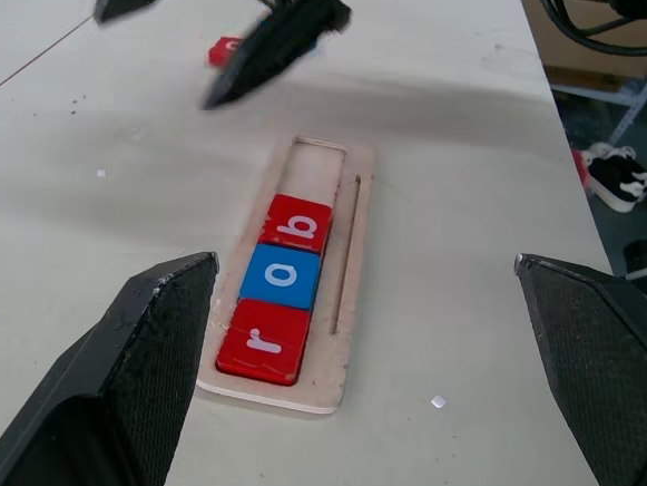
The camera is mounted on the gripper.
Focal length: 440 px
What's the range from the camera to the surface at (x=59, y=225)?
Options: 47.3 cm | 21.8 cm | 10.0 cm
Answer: 21.8 cm
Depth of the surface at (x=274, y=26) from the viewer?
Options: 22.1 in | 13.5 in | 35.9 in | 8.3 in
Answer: 8.3 in
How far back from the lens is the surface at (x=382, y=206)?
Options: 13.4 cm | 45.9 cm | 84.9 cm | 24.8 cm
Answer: 24.8 cm
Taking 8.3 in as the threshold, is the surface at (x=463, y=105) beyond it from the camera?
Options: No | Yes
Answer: Yes
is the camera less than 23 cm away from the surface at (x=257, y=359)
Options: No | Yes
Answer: Yes
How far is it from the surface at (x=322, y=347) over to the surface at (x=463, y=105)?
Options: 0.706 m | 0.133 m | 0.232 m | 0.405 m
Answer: 0.232 m
